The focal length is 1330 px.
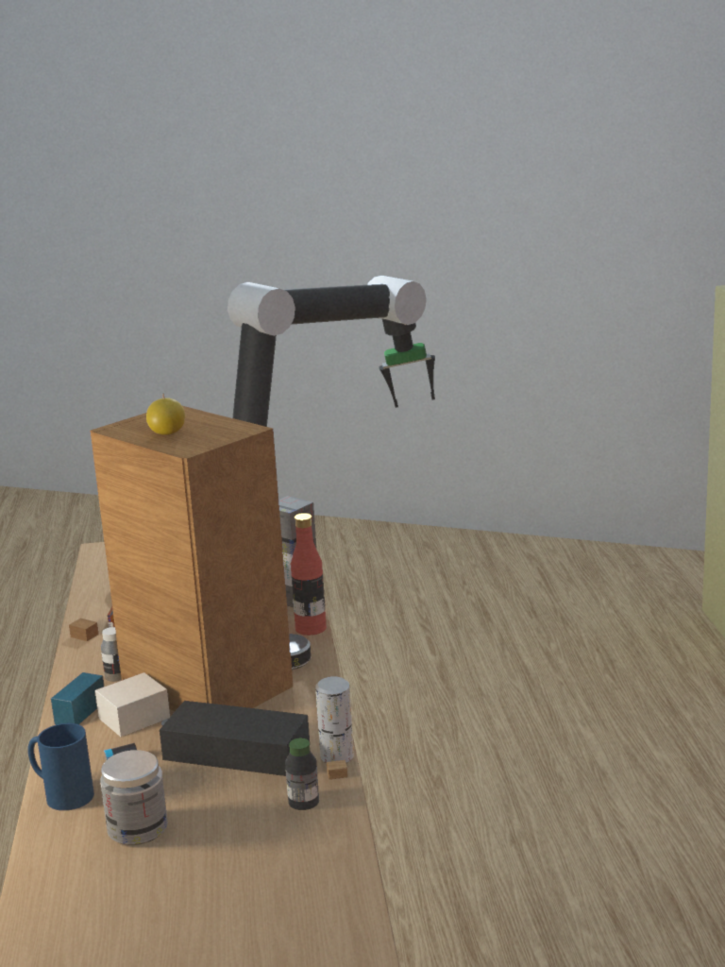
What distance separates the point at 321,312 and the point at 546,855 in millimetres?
1478

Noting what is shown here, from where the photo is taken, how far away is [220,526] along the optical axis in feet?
7.039

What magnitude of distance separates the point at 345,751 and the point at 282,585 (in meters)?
0.326

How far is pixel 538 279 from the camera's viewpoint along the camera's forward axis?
4.856 m

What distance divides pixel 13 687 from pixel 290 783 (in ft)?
8.144

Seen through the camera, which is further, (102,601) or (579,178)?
(579,178)

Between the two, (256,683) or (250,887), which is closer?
(250,887)

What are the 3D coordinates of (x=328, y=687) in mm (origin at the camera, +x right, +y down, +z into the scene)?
(-52, 315, 2069)

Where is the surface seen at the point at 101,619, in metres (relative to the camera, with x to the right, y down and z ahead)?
(-0.519, 0.269, 2.653)

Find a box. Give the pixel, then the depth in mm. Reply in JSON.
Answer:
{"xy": [231, 737], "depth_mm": 2092}

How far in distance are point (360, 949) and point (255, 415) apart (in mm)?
1273

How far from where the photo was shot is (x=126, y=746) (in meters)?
2.141

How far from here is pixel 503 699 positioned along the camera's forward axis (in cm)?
402.2

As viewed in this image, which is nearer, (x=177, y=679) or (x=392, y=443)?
(x=177, y=679)

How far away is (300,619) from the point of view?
2.532 meters

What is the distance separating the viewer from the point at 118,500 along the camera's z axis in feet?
7.296

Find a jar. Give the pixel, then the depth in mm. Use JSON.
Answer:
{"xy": [133, 797], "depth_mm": 1898}

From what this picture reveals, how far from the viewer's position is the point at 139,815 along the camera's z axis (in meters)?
1.910

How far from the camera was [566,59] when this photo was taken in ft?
14.956
